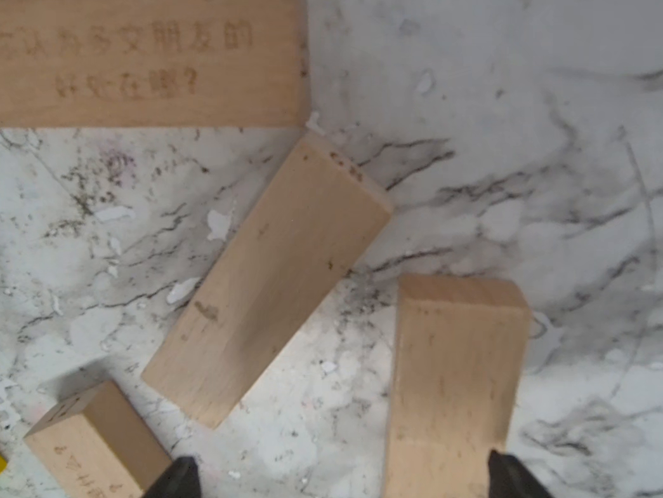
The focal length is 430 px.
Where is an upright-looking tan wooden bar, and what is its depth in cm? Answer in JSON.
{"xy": [451, 424], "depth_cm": 10.7}
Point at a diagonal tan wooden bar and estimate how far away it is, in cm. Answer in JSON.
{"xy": [267, 285], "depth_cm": 9.9}
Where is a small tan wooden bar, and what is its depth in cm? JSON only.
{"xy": [122, 477], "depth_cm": 12.6}
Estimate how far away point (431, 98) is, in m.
0.095
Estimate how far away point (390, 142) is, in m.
0.099
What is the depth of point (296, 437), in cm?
13.2
